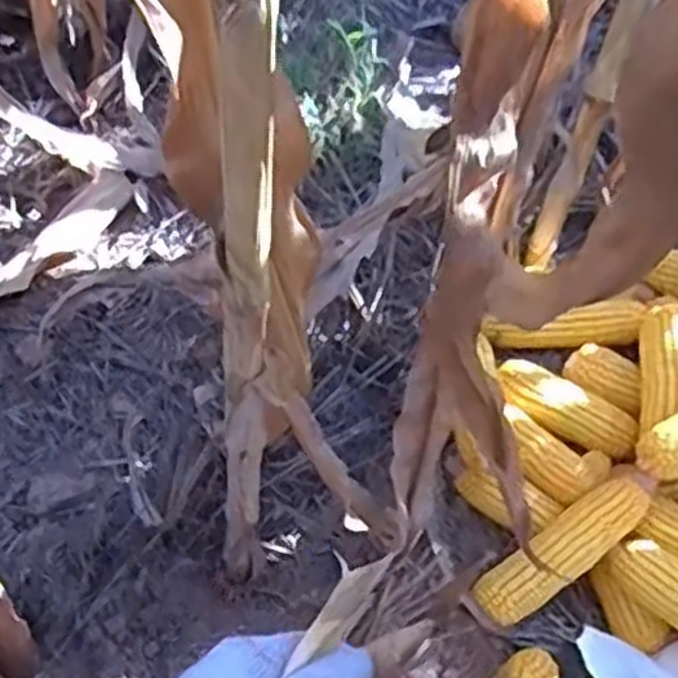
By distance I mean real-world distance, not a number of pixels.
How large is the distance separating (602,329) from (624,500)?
9.08 inches

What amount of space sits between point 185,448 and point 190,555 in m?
0.114

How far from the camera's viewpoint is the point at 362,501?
0.769m

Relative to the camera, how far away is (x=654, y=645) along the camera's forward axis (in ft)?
2.848

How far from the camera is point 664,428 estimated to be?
0.897m

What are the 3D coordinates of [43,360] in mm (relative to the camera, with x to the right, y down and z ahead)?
(-340, 24, 952)

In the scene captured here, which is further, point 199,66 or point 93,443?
point 93,443

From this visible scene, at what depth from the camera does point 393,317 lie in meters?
1.082

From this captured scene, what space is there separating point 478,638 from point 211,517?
29.3cm

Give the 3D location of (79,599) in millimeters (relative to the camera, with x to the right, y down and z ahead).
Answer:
(-261, 263, 811)

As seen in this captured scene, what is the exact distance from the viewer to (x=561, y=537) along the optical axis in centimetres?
87.1

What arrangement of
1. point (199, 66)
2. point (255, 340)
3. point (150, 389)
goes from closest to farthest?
point (199, 66) < point (255, 340) < point (150, 389)

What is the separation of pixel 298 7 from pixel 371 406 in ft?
2.034

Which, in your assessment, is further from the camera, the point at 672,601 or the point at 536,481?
the point at 536,481

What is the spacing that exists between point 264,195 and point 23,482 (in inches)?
20.14

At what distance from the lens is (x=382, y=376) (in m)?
1.054

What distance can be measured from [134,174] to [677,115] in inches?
31.31

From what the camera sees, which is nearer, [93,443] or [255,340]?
[255,340]

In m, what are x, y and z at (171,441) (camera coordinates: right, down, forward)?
(-0.178, 0.109, 0.890)

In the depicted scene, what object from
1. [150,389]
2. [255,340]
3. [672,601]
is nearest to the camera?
[255,340]

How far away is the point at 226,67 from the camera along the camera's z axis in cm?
44.2

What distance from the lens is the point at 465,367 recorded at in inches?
28.99

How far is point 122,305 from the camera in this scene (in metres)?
1.017
